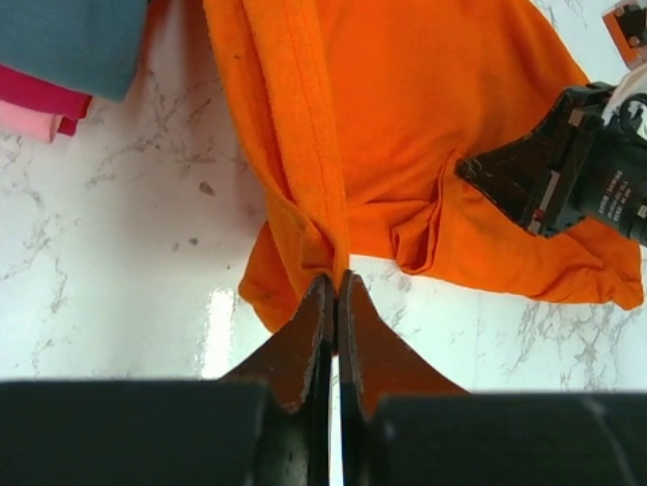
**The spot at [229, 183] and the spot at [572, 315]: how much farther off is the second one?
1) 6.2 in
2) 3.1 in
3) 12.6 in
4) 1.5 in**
1) 6.2 in

